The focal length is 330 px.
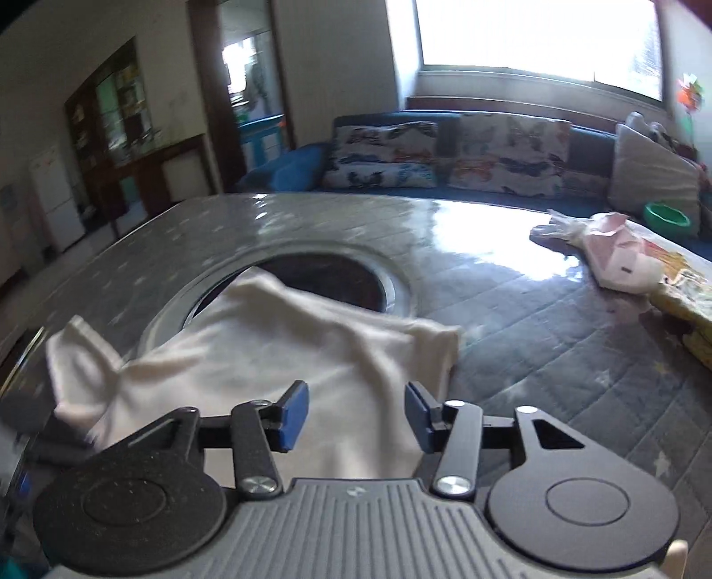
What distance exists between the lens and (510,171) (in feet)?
4.728

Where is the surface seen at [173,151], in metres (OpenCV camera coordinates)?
(-1.590, -1.368, 2.352)

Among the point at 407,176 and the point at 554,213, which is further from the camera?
the point at 407,176

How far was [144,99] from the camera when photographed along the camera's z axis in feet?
7.932

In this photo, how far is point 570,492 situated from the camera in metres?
0.047

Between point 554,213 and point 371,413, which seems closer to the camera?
point 371,413

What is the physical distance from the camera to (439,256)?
0.396 metres

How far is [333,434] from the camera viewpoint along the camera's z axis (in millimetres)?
215

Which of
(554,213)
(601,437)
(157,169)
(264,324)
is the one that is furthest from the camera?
(157,169)

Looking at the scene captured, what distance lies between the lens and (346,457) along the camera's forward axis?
19.8cm

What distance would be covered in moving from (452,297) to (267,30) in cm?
455.8

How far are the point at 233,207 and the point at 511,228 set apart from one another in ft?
1.832

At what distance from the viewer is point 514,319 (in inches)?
11.42

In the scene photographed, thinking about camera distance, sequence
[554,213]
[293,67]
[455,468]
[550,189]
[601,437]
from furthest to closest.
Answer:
[293,67], [550,189], [554,213], [601,437], [455,468]

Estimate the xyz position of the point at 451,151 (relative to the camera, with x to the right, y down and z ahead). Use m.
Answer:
(0.519, -0.854, 1.613)

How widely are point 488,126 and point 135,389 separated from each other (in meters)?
1.785

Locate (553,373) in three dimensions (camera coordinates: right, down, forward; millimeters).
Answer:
(160, 53, 232)

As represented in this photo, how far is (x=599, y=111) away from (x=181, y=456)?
272.8cm

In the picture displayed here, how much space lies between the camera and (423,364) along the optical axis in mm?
255

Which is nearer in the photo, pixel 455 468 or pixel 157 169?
pixel 455 468

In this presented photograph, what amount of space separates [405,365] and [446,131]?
171.8 cm

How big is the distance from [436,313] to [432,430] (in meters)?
0.230

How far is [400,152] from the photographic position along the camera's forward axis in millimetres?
1662
